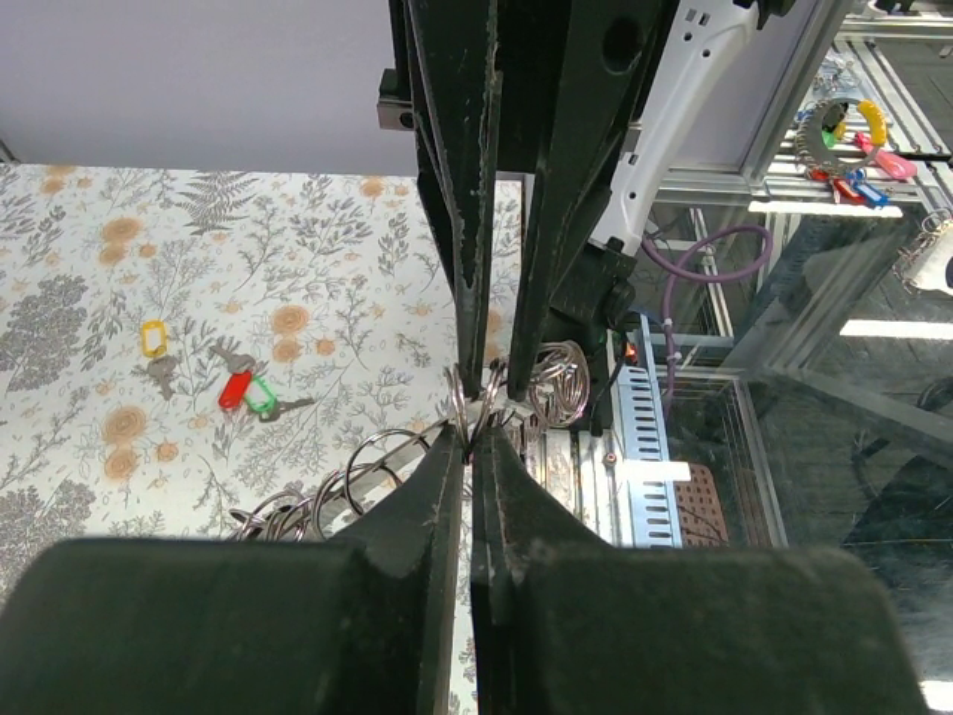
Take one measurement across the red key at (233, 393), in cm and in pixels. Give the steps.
Real span ≈ 3.9 cm
Endpoints: (226, 408), (244, 372)
Apparent span = √((244 - 226)² + (408 - 372)²) = 40 px
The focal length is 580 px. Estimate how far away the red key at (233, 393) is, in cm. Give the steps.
Depth = focal length · real span / apparent span = 580 · 3.9 / 40 = 56.5 cm
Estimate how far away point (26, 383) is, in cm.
55.6
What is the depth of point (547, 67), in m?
0.120
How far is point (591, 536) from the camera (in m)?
0.081
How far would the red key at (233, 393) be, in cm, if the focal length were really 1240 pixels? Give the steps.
Depth = focal length · real span / apparent span = 1240 · 3.9 / 40 = 120.9 cm
